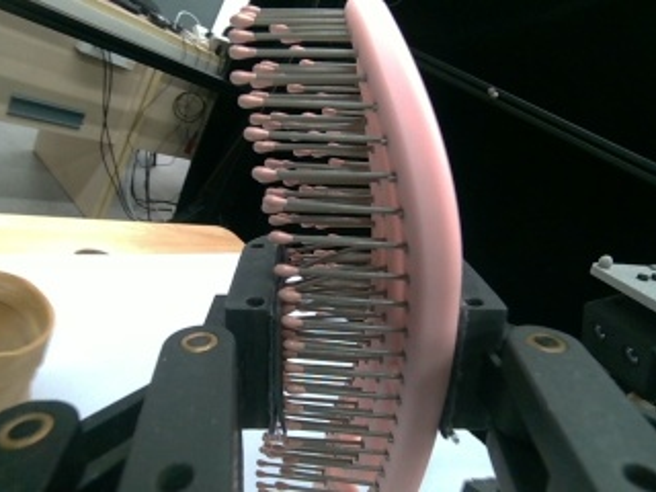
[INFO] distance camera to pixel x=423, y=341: 8 centimeters
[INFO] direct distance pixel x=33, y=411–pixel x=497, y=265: 119 centimeters
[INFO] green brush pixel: not in frame
